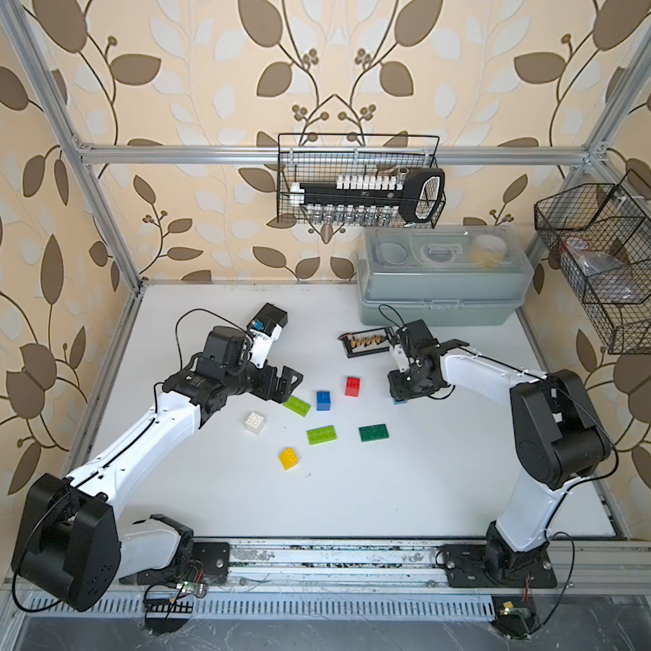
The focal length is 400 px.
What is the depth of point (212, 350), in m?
0.638
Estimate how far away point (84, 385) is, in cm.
99.5
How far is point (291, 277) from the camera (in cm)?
125.2
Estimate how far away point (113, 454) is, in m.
0.470
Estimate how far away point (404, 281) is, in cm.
99.8
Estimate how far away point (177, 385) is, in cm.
59.4
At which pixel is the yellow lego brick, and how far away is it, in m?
(288, 455), 0.869 m
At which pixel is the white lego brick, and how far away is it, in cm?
(254, 422), 90.4 cm
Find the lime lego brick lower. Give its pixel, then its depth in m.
(321, 435), 0.916 m
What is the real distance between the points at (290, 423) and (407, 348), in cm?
33.6
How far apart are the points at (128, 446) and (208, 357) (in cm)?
19.2
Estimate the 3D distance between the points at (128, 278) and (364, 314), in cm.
72.6
